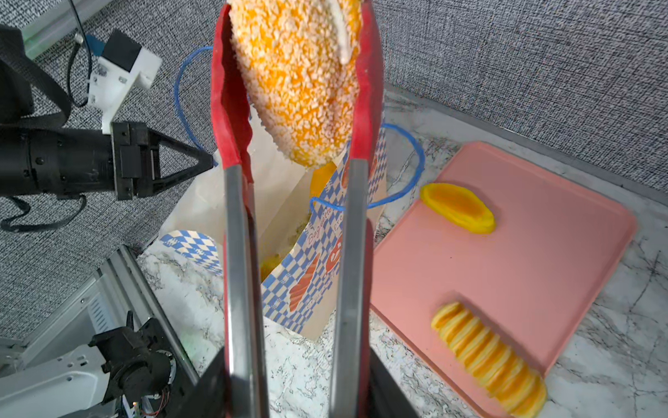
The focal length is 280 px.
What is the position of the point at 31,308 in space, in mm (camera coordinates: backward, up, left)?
(-533, -207, 666)

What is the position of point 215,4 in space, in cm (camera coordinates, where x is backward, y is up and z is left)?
(-54.2, 39.8, 24.7)

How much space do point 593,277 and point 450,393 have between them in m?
0.265

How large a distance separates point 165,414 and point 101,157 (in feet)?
1.435

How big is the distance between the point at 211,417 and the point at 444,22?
26.84 inches

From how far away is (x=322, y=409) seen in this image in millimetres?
431

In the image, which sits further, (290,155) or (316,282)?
(316,282)

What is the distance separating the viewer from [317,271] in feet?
1.089

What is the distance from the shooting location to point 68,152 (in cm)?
21.9

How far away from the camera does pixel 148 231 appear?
2.189 ft

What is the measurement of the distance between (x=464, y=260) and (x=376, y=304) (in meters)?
0.163

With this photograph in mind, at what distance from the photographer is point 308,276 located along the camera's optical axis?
0.313 meters

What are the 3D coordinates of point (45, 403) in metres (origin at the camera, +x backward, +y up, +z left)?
(-0.288, -0.215, 0.338)

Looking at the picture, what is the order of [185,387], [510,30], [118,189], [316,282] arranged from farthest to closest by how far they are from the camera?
[510,30] > [185,387] > [316,282] > [118,189]

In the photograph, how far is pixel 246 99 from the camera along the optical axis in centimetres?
11.3

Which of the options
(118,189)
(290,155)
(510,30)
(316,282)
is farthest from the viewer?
(510,30)

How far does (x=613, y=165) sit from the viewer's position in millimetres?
555

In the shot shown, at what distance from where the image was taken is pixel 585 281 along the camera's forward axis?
466 mm

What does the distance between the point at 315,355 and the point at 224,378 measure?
16.97 inches

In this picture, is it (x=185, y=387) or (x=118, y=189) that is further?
(x=185, y=387)

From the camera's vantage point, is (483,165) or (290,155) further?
(483,165)

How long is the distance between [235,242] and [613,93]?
637 mm

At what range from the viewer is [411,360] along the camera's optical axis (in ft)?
1.474
